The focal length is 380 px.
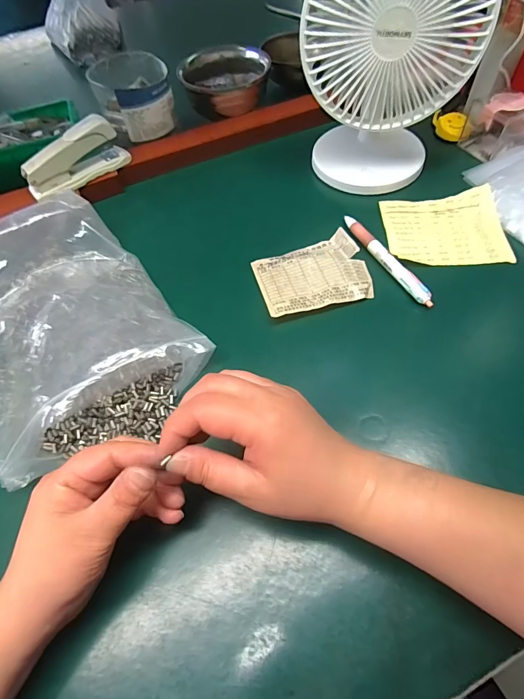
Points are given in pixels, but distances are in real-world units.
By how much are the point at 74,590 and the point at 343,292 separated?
0.308m

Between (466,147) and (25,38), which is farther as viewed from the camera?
(25,38)

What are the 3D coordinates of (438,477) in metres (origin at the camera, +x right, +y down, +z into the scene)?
(0.108, 0.078, 0.232)

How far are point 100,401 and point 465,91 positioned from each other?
1.962ft

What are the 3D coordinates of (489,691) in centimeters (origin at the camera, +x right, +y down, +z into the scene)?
(25.9, 38.9, 43.2)

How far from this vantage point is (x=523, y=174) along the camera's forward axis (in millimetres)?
421

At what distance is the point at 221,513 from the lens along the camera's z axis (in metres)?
0.280

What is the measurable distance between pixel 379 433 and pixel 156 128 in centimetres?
47.9

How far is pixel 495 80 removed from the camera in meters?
0.467

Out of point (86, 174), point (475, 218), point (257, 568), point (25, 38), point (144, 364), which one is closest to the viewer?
point (257, 568)

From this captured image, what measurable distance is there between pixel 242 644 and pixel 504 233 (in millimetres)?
444

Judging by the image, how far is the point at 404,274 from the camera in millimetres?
378

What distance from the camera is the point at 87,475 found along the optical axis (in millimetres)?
227

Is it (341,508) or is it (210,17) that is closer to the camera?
(341,508)

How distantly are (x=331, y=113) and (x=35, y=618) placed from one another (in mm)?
489

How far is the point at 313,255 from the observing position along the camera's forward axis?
1.323ft

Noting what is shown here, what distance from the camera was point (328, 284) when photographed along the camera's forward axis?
0.374 meters

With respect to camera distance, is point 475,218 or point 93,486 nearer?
point 93,486

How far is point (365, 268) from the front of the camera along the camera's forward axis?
1.266 ft

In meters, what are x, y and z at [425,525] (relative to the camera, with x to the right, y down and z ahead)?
(0.091, 0.098, 0.211)

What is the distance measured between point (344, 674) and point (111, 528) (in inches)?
6.38

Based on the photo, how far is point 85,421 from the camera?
0.316m

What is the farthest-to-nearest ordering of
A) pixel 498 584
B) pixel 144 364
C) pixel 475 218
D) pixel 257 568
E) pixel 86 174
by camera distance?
pixel 86 174
pixel 475 218
pixel 144 364
pixel 257 568
pixel 498 584
